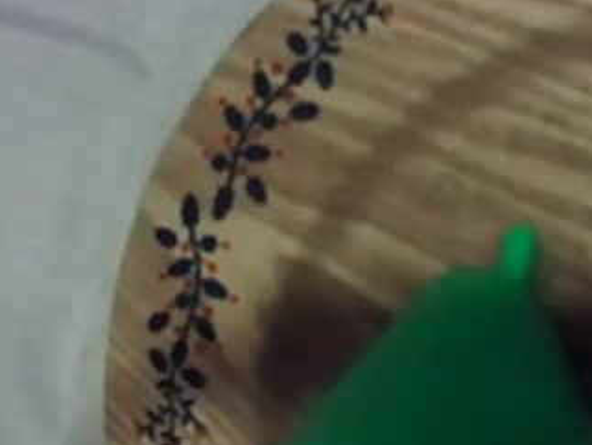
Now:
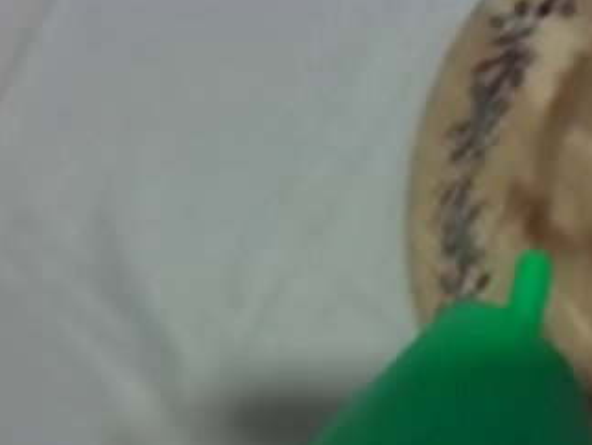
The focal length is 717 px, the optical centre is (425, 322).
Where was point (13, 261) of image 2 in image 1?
out of view
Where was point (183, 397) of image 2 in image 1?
out of view
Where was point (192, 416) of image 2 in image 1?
out of view
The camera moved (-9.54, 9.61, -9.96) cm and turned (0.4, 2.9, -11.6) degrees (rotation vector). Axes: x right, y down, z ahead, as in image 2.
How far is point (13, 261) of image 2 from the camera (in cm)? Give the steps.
Same point in image 1: out of view, so can't triangulate
Depth by eye ≈ 36.9 cm
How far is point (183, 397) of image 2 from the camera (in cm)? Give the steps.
Same point in image 1: out of view, so can't triangulate
Depth by eye ≈ 34.1 cm
